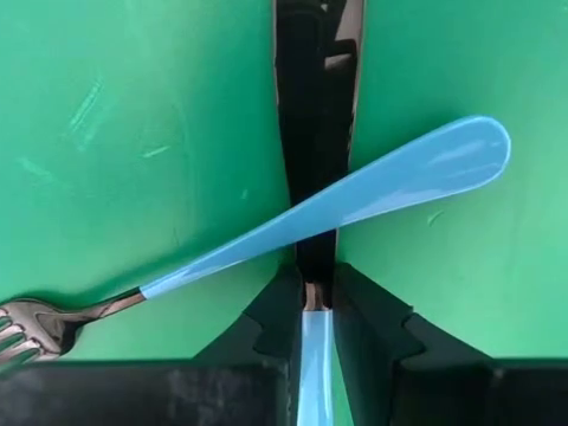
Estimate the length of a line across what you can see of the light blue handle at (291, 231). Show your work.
Physical size ≈ 9.0 cm
Opposite edges: (146, 296), (507, 136)
Size in the image = √((507 - 146)² + (296 - 136)²) = 395 px
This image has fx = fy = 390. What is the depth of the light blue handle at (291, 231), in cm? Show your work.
Distance from the camera = focal length · physical size / size in the image = 390 · 9.0 / 395 = 8.9 cm
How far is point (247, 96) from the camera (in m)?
0.075
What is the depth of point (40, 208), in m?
0.084
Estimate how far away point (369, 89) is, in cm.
7.6
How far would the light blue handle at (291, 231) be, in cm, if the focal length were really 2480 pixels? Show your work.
Distance from the camera = focal length · physical size / size in the image = 2480 · 9.0 / 395 = 56.5 cm
